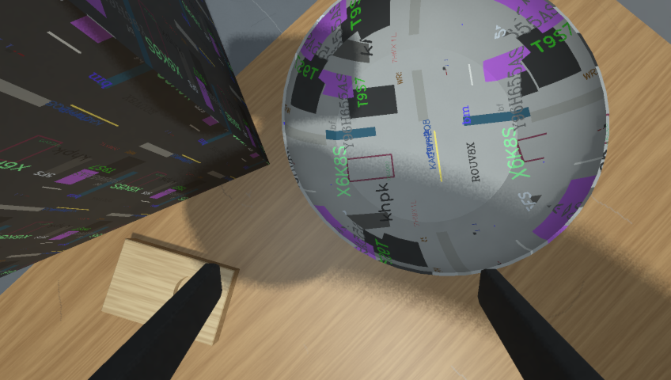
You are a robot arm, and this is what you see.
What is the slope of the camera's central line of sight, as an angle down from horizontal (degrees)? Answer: 83
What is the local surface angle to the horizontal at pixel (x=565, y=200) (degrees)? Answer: 68
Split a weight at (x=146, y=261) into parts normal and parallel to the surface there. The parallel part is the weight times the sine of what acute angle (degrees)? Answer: 0
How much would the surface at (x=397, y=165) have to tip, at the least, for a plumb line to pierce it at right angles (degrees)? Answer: 0
